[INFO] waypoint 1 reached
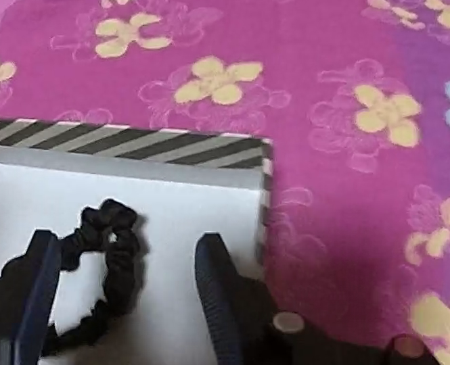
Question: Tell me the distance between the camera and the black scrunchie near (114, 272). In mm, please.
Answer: About 145 mm

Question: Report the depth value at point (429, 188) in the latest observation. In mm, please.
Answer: About 173 mm

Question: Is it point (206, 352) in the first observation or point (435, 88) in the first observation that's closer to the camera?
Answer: Point (206, 352) in the first observation

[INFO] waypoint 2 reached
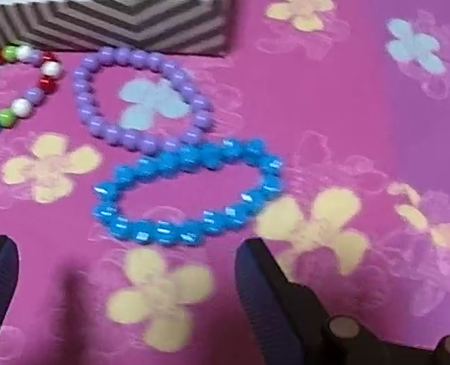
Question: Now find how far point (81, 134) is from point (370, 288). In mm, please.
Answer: About 143 mm

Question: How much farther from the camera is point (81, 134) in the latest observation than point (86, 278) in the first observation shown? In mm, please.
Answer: 26 mm

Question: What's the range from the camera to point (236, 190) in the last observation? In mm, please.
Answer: About 169 mm

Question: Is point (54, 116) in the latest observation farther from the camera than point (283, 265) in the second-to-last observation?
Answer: Yes

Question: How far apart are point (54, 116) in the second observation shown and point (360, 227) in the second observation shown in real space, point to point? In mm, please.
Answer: About 150 mm

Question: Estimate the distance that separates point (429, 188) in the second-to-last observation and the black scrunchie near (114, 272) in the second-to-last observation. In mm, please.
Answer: About 139 mm

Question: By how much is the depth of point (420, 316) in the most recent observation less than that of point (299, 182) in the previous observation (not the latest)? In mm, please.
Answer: 37 mm

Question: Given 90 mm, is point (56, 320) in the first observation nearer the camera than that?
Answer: No

